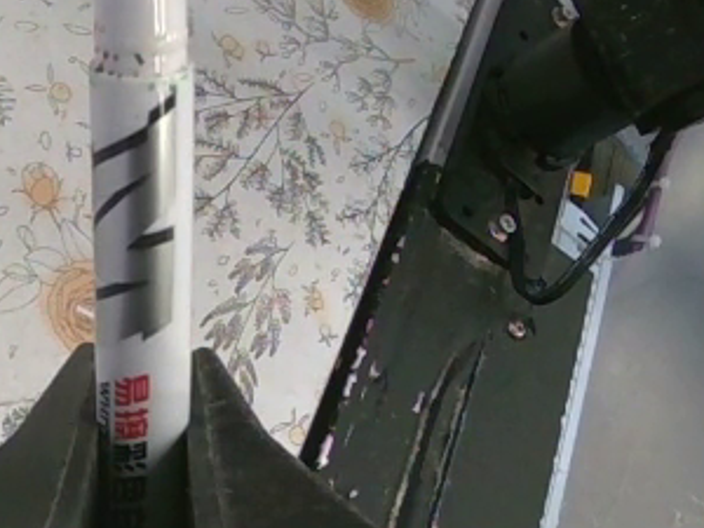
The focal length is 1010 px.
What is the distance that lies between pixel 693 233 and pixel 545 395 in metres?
0.19

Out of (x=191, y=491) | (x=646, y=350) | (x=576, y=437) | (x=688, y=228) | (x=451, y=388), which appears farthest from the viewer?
(x=688, y=228)

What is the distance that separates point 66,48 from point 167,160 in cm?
36.3

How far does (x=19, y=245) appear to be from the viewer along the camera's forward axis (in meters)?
0.39

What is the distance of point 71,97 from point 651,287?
0.36 metres

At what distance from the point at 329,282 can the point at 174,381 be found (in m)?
0.37

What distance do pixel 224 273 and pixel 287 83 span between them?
0.376ft

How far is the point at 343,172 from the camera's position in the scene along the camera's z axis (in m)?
0.51

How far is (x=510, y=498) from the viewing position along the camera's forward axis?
49.4 cm

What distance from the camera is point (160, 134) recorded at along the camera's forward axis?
0.09 metres

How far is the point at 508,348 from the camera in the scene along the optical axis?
0.53 m

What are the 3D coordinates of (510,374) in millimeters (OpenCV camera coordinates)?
(74, 54, 522)

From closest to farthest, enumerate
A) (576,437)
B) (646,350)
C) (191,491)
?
(191,491), (576,437), (646,350)

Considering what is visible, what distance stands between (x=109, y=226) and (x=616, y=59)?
0.44 m

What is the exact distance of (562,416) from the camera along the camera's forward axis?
0.53 metres

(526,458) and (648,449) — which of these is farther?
(648,449)

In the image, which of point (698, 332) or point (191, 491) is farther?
point (698, 332)

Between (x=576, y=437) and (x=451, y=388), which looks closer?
(x=451, y=388)

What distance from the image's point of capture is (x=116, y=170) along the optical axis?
0.303ft

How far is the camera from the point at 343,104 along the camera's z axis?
1.710 feet

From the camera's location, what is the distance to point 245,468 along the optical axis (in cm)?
9.5

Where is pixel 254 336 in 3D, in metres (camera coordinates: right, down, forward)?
(-0.044, 0.031, 0.440)

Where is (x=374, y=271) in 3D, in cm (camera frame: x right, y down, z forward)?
(0.8, 0.3, 50.0)
